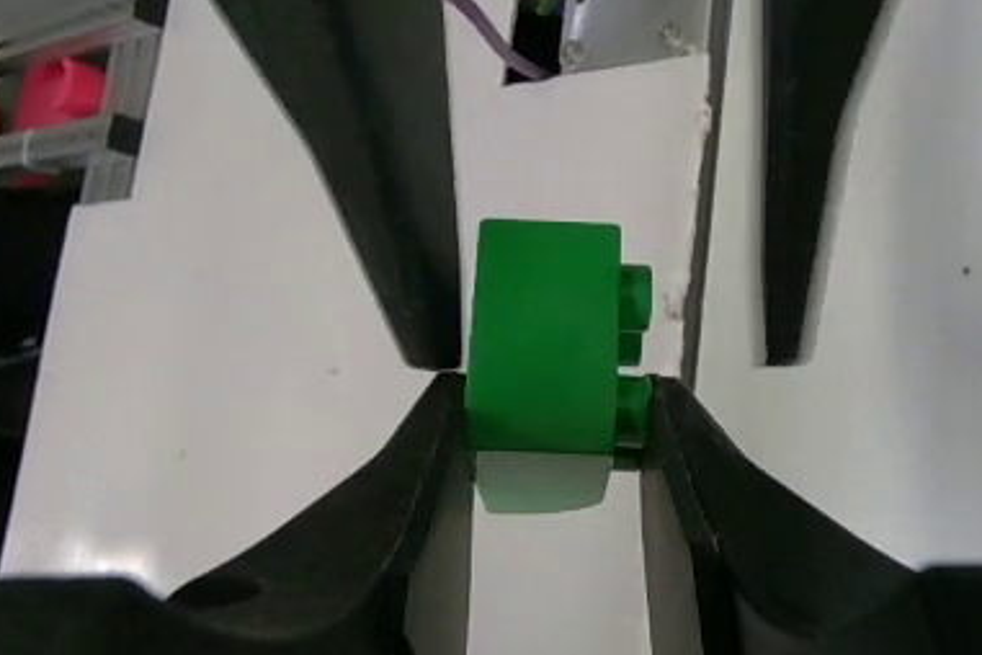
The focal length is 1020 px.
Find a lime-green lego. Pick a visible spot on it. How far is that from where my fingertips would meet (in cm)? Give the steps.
Where the fingertips would meet: pixel (558, 403), depth: about 14.9 cm
Lime-green lego: pixel (563, 313), depth: about 13.3 cm
Ahead = object depth - fingertip depth = 13.3 - 14.9 = -1.6 cm
Right of the fingertips: about 0.1 cm
Down from the fingertips: about -1.4 cm
Straight-line distance = sqrt(ahead^2 + right^2 + down^2) = sqrt((-1.6)^2 + 0.1^2 + (-1.4)^2) = 2.1 cm
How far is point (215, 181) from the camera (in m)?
0.721
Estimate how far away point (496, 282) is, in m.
0.135
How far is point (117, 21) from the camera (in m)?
0.827
